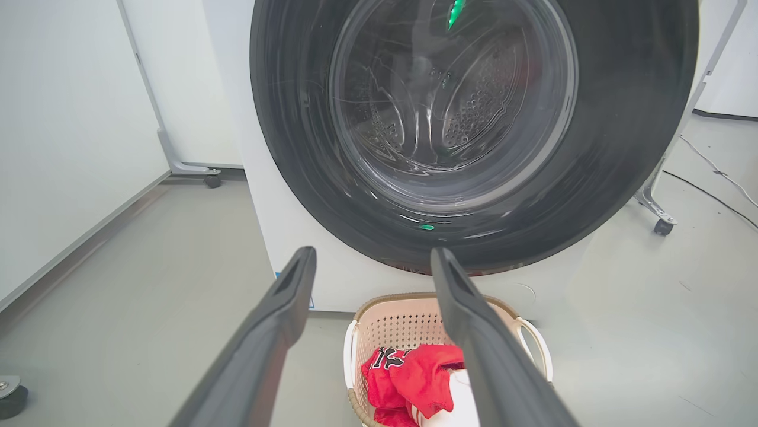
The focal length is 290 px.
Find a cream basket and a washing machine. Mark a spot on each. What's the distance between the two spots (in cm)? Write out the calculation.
Cream basket: pixel (398, 319), depth ≈ 52.3 cm
Washing machine: pixel (456, 123), depth ≈ 43.2 cm
Difference across the image ≈ 33.7 cm
Depth difference = 52.3 - 43.2 = 9.1 cm
Total distance = √(difference across the image² + depth difference²) = √(33.7² + 9.1²) = 34.9 cm
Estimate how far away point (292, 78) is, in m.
0.355
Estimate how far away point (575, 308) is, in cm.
66.2
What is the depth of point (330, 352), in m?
0.563
